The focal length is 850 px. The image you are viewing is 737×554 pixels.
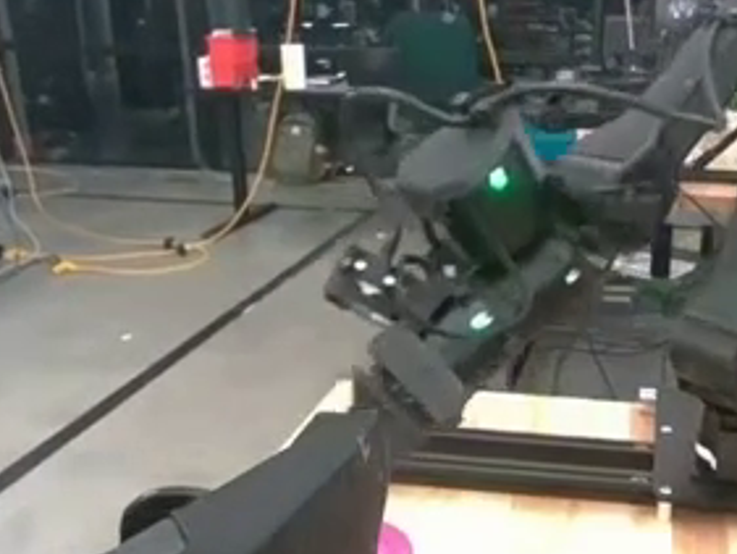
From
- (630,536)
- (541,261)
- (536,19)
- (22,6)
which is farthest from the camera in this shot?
(22,6)

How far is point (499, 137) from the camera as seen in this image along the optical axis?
1.498ft

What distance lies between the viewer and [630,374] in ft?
7.82

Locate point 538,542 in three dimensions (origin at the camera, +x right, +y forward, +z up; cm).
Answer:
(13.1, 63.8, -20.5)

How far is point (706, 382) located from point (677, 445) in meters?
0.11

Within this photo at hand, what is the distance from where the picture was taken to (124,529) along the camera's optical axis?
2.221 ft

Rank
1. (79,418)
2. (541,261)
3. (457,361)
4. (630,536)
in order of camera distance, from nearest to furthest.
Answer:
(457,361) → (541,261) → (630,536) → (79,418)

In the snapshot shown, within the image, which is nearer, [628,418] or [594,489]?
[594,489]

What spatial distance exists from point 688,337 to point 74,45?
5.10 meters

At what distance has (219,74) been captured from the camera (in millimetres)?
4372

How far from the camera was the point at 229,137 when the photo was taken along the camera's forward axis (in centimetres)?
465.6

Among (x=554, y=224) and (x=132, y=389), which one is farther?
(x=132, y=389)

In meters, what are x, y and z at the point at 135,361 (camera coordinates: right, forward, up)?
(-0.792, 3.204, -0.298)

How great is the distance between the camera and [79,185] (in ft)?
17.81

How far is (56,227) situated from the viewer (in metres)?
4.76

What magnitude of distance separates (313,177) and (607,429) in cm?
440.9

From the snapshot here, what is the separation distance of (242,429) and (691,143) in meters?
2.30

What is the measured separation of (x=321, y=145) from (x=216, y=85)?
785 millimetres

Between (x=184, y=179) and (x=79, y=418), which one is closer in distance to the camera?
(x=79, y=418)

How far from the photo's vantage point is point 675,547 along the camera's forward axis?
0.61m

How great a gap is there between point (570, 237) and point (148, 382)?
2704 mm

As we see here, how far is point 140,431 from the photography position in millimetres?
2701

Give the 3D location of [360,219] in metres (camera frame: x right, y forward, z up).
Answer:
(-0.021, 4.688, 0.308)
